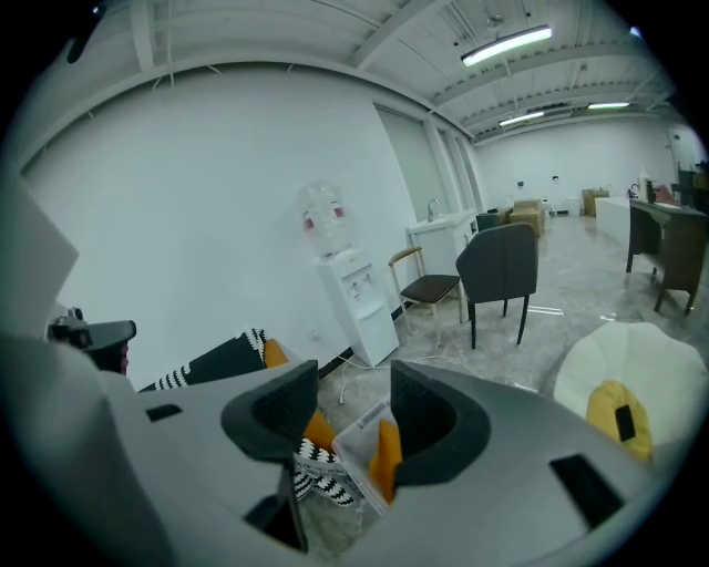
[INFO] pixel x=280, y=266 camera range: 100.6cm.
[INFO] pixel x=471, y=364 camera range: 85.3cm.
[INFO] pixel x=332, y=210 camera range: 92.6cm.
